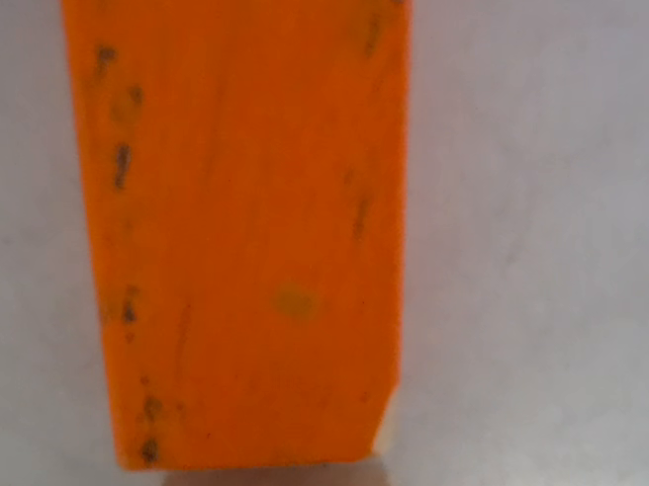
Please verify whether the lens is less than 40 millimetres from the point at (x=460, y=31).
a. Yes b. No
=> b.
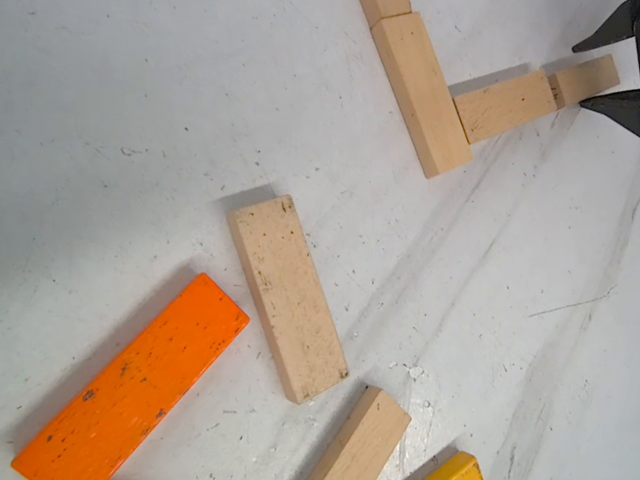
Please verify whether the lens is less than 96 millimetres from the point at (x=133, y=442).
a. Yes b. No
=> b.
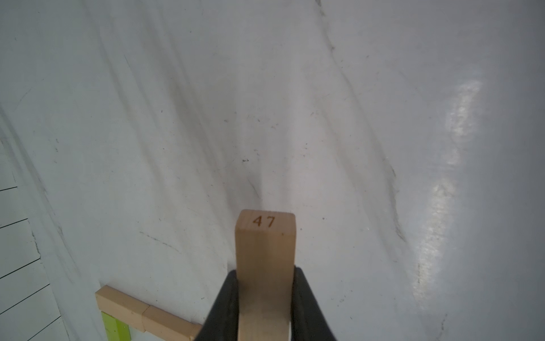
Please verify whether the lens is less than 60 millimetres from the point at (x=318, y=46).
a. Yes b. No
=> b.
